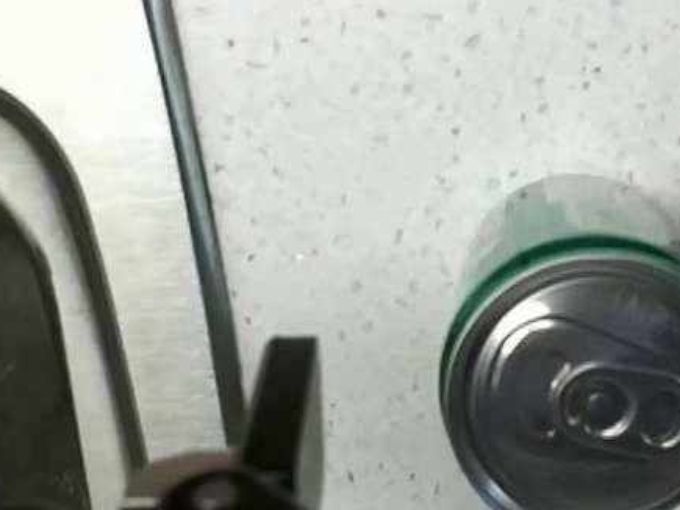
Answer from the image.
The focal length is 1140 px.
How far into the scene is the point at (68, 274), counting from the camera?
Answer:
Somewhere near 31.9 centimetres.
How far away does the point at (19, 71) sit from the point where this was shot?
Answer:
Depth: 30.6 centimetres.
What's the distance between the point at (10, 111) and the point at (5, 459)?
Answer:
~21.0 centimetres
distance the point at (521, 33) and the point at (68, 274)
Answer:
Close to 13.9 centimetres.
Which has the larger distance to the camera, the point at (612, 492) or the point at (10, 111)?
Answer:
The point at (10, 111) is more distant.
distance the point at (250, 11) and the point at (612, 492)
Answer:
Roughly 15.9 centimetres.
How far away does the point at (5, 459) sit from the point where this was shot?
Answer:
That's 47.5 centimetres.
